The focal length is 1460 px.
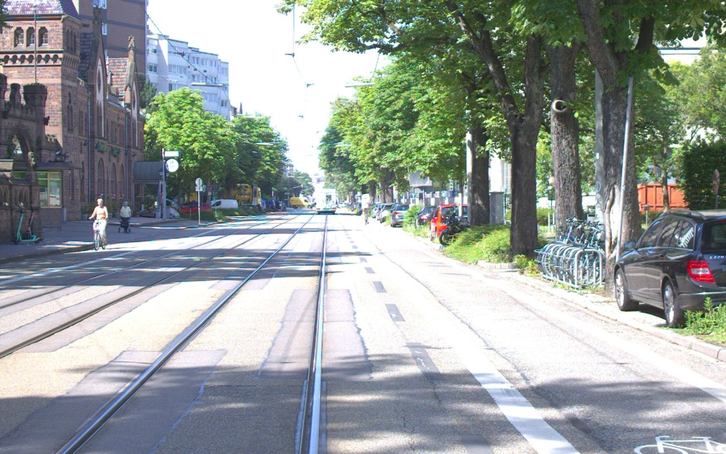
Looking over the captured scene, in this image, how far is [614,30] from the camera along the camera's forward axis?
2305 cm

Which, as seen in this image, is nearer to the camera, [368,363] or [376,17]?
[368,363]

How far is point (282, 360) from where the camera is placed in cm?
1351

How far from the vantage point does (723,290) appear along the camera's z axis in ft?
55.7

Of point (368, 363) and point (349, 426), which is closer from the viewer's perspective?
point (349, 426)

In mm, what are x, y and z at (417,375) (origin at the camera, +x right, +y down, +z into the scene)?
(463, 1250, 12363)

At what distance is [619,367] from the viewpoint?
1316 cm

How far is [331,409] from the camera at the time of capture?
34.4ft

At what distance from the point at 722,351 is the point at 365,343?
3617 millimetres

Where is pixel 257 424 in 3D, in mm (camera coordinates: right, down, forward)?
(-707, 1311, 9759)

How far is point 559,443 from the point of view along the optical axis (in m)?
9.22

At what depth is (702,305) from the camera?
17700 millimetres

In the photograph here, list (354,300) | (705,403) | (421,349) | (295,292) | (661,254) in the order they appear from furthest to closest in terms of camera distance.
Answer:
(295,292)
(354,300)
(661,254)
(421,349)
(705,403)

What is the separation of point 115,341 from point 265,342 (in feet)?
5.15

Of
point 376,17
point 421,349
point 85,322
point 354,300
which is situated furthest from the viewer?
point 376,17

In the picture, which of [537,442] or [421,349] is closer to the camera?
[537,442]

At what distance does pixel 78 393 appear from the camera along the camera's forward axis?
1131 centimetres

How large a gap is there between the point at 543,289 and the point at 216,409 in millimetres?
15377

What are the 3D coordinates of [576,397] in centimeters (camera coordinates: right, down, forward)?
(165, 131, 1128)

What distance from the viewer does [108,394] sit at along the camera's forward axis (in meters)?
11.2

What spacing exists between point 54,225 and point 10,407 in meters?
45.7

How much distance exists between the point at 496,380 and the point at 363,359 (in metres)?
1.79

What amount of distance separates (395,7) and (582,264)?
16.3 m
